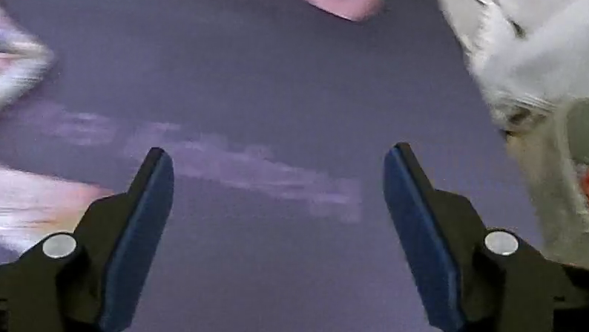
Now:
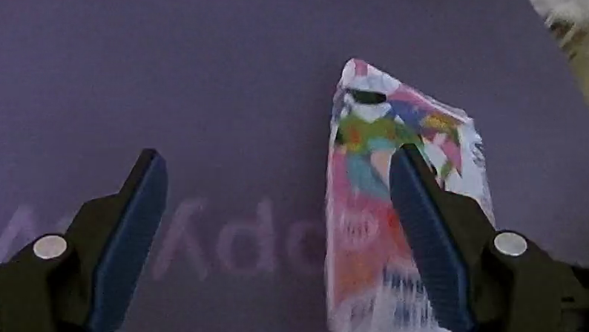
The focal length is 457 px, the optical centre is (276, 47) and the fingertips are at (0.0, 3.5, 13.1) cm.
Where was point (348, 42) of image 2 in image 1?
[313, 83]
